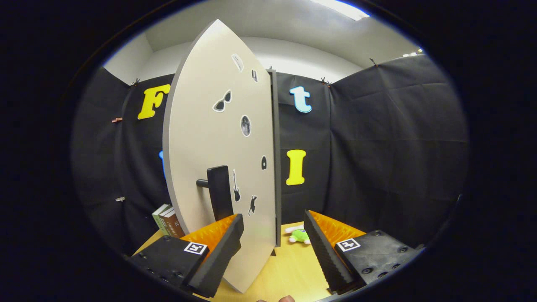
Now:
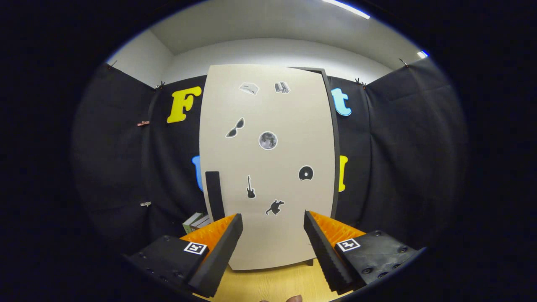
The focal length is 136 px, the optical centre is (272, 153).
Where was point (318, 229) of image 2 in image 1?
on the gripper
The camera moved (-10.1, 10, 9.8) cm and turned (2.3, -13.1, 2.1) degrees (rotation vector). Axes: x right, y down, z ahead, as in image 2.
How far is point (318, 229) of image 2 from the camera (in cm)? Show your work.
Match in image 1: it moves with the camera, so can't triangulate
Depth by eye ≈ 9.4 cm
